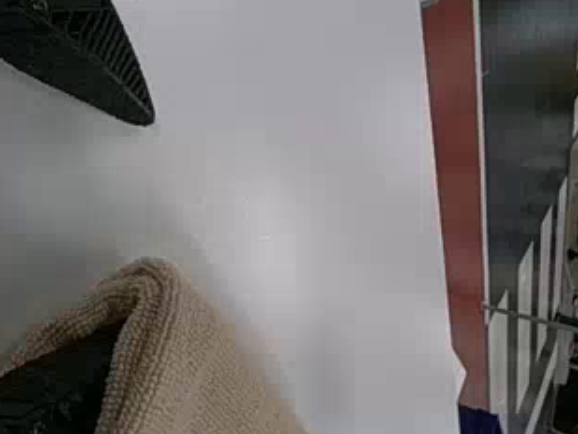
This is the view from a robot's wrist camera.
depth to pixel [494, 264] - 3.197m
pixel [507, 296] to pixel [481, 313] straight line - 0.661m
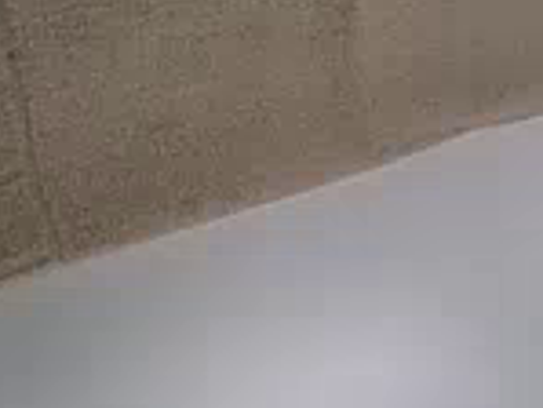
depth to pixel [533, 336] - 0.478m
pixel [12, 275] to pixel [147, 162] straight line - 0.064m
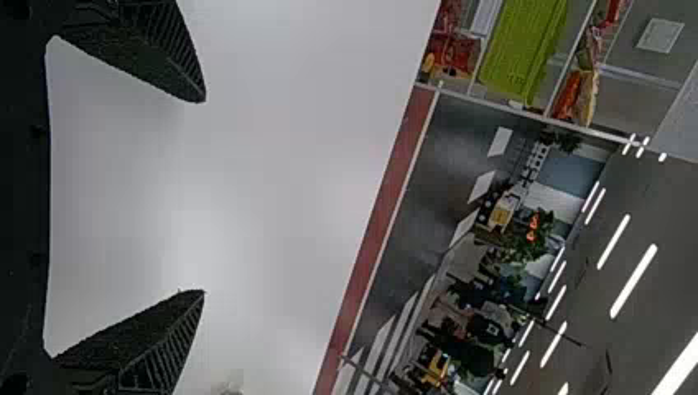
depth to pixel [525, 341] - 7.774m
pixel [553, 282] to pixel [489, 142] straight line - 5.307m
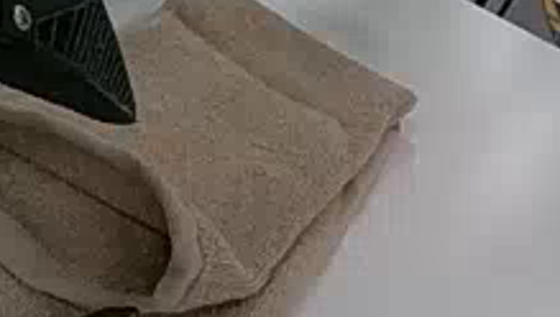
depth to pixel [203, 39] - 0.380m
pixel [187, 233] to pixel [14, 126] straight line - 0.103m
